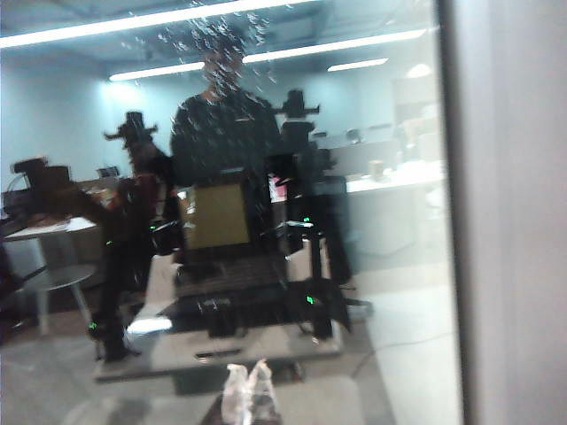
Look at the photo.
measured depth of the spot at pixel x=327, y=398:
0.9 metres.
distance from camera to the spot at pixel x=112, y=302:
1.2 metres.
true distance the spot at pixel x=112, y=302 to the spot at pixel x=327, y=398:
0.7 metres.
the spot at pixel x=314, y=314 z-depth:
1.2 metres.
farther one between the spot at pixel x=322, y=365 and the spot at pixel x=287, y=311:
The spot at pixel x=287, y=311.
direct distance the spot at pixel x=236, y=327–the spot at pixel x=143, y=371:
0.3 metres.
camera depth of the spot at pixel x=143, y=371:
1.2 metres.
